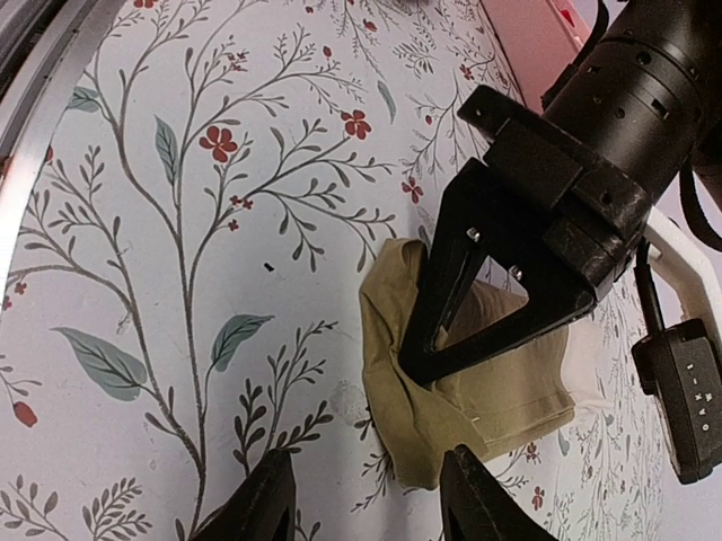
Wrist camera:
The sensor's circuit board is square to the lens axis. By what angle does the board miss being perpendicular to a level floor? 51°
